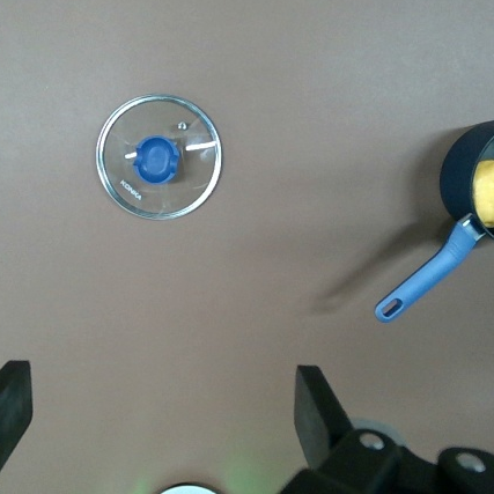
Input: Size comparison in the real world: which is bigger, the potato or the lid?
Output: The lid
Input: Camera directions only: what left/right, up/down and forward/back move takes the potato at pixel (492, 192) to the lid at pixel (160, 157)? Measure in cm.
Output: 43.9 centimetres left, 4.3 centimetres up, 1.9 centimetres back
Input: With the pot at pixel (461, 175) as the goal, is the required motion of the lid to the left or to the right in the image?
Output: Right
